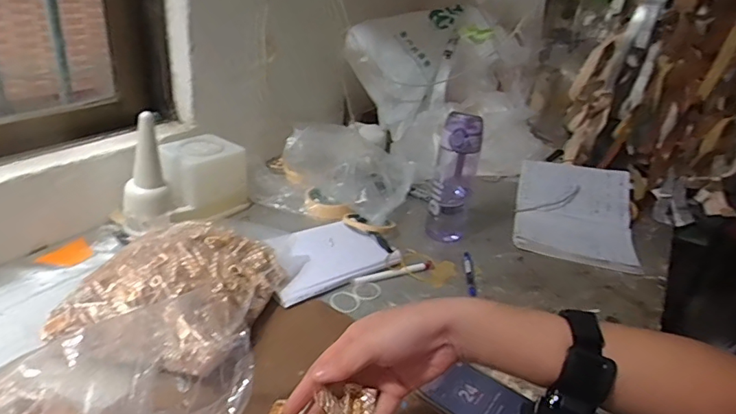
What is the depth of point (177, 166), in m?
0.761
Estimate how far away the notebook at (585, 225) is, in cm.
95.1
